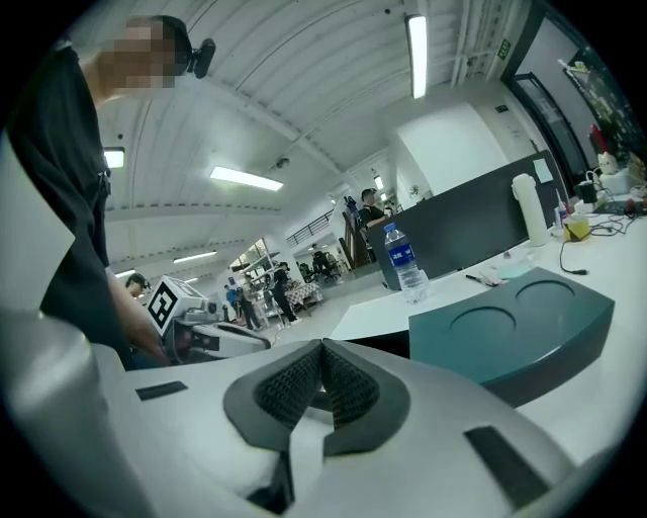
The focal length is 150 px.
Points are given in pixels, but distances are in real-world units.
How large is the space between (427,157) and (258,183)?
2599 mm

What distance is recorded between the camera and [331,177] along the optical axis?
339.5 cm

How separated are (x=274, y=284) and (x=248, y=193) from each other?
193.2cm

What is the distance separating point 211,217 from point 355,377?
12.289ft

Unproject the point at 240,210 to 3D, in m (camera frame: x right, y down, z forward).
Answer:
(-1.891, -1.196, 3.107)

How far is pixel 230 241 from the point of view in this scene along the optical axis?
4.21m

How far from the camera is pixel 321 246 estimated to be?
13.045ft

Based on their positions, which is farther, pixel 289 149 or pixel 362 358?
pixel 289 149

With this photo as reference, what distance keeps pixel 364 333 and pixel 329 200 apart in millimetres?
3649

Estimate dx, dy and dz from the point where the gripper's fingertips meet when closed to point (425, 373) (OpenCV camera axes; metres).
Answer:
(0.056, 0.000, -0.051)

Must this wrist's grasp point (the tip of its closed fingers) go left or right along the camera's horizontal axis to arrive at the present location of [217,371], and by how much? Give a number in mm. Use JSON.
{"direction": "left", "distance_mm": 39}

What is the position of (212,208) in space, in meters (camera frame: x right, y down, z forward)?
(-2.199, -1.089, 2.549)

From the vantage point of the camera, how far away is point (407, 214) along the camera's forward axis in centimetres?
42.2

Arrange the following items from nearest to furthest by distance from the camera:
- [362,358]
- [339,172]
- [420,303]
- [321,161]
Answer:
1. [362,358]
2. [420,303]
3. [321,161]
4. [339,172]

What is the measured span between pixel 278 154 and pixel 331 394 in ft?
9.20

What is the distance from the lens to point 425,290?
37.5cm

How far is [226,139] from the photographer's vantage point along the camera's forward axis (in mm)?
1397

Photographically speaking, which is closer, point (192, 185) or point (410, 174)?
point (192, 185)

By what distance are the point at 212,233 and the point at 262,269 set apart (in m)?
1.62

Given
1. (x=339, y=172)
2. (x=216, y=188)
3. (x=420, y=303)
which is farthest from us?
(x=339, y=172)

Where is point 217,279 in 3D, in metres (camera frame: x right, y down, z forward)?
(-3.055, 0.462, 3.892)

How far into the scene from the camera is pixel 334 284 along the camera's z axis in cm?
375.3

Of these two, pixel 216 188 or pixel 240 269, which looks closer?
pixel 216 188

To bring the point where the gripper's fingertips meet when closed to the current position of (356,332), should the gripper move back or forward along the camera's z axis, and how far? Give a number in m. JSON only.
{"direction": "forward", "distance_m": 0.287}

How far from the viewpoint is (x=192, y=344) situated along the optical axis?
0.15 meters

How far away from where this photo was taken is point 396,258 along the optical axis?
1.242 ft

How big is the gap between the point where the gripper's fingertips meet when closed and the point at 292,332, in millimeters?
2871
